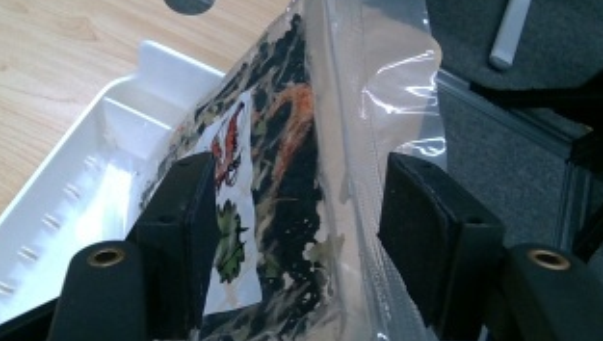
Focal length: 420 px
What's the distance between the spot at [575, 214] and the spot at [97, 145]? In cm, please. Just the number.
122
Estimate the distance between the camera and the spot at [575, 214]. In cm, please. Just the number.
115
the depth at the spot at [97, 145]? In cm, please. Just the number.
29
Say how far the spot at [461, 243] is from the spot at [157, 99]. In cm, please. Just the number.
26
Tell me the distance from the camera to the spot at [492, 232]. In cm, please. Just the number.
7
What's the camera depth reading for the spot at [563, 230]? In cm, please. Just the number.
113
